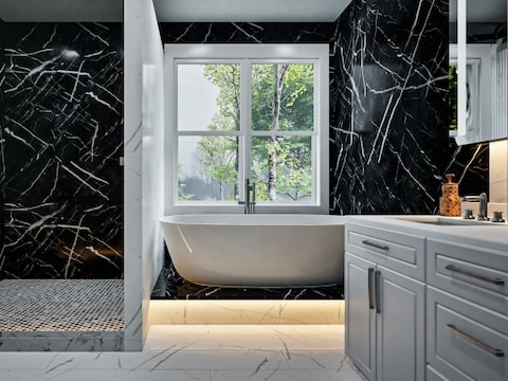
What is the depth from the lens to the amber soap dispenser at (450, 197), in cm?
246.3
